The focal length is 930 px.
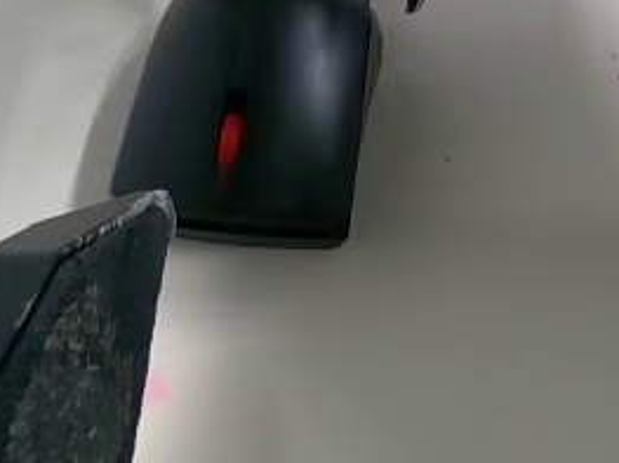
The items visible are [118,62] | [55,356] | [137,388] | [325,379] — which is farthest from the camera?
[118,62]

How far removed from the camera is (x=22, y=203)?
25.1 centimetres

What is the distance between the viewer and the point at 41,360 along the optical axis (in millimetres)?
72

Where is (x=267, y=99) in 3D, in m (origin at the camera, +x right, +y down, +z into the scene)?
(-0.010, -0.033, 0.231)

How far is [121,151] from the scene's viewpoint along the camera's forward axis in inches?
9.52

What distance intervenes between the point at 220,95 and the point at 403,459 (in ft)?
0.32

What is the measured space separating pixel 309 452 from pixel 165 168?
2.97 inches

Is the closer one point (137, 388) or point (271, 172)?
point (137, 388)

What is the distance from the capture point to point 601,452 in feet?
0.65

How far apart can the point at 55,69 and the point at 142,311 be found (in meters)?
0.20

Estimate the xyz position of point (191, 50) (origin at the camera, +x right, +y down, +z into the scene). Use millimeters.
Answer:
(-31, -47, 243)

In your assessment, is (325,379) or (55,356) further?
(325,379)

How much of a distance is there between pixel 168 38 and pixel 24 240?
0.585 feet

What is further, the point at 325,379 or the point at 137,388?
the point at 325,379

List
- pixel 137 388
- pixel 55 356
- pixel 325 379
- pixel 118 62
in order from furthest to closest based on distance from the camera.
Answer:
pixel 118 62 > pixel 325 379 > pixel 137 388 > pixel 55 356

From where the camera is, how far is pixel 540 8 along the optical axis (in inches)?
11.65

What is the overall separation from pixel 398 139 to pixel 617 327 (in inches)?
3.17

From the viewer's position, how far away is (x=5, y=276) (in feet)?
0.24

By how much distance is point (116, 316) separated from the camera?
89 millimetres

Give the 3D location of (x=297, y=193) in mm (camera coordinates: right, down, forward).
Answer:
(-3, -9, 223)

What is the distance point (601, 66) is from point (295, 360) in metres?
0.14

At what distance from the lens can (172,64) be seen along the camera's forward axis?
0.24 meters

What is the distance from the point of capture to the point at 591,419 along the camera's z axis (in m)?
0.20
